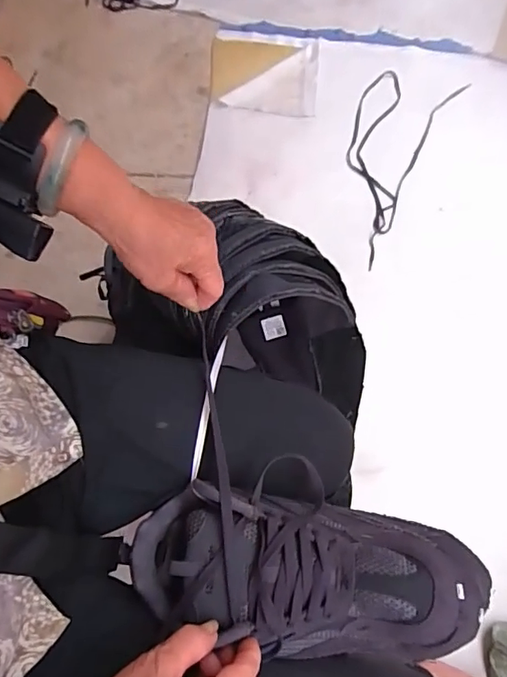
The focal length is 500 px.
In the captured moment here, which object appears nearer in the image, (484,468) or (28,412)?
(28,412)

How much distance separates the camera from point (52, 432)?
0.370 meters

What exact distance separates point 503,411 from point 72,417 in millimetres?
724

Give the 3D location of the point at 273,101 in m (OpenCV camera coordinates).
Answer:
(0.035, -0.469, 1.162)

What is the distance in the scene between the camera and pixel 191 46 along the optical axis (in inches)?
49.29

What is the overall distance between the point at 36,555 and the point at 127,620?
3.88 inches

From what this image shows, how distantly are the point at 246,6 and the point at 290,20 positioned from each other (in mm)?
107

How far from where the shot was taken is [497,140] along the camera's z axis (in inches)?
41.86

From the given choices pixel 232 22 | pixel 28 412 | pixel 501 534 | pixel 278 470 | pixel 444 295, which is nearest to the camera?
pixel 28 412

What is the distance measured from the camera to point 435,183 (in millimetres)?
1052

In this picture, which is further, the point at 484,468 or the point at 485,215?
the point at 485,215

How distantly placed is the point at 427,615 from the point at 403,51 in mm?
1197

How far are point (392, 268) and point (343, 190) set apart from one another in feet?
0.615

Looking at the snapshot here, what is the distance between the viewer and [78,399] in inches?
15.40

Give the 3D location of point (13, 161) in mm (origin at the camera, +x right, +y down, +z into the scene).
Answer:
(-156, -106, 344)

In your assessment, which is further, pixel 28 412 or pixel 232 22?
pixel 232 22

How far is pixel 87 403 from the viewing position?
0.391 metres

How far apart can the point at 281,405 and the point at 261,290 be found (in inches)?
5.89

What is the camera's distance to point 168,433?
39.7 centimetres

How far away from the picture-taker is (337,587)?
0.345 m

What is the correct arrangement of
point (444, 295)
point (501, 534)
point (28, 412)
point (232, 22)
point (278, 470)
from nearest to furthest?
point (28, 412) → point (278, 470) → point (501, 534) → point (444, 295) → point (232, 22)

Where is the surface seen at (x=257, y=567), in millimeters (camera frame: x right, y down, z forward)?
(2, 170, 341)

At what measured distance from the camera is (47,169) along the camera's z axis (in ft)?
1.134
